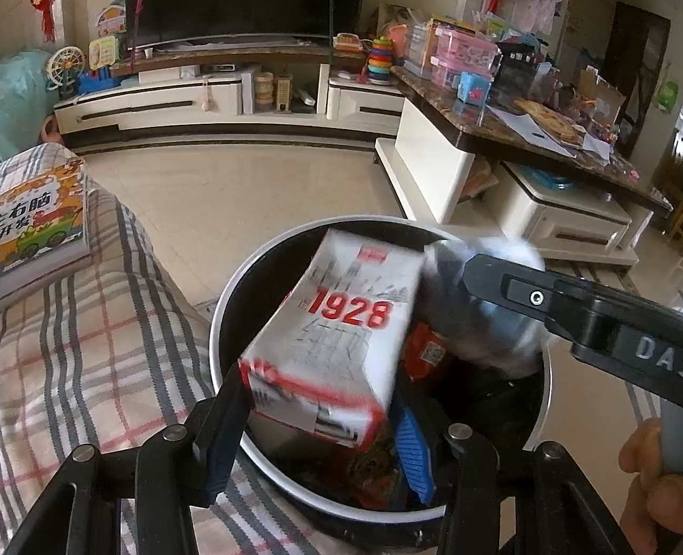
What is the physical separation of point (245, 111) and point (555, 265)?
56.33 inches

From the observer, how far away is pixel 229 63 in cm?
121.2

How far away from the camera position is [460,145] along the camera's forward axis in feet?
2.15

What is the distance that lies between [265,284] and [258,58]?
1401mm

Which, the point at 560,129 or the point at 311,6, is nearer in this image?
the point at 560,129

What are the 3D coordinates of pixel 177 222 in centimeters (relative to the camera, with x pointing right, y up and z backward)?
(-53.8, 18.6, -97.3)

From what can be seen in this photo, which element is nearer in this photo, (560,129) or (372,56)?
(560,129)

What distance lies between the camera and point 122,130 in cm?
124.9

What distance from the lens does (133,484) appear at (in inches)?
2.17

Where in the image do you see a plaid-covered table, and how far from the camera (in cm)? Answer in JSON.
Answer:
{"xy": [47, 374], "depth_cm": 13.0}

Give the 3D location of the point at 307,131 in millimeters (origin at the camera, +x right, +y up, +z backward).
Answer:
(-148, 678, -1414)

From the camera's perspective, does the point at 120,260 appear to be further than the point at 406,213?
No

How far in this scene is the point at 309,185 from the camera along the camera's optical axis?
119.3 centimetres

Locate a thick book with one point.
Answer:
(20, 236)

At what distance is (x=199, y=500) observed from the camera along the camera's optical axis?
0.06m

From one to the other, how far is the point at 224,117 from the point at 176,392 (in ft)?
4.87

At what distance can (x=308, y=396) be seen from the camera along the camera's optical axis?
8.8cm

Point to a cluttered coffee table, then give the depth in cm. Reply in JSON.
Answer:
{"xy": [498, 135], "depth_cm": 64.1}

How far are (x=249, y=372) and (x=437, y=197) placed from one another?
2.988 feet

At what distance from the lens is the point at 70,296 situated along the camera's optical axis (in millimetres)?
170
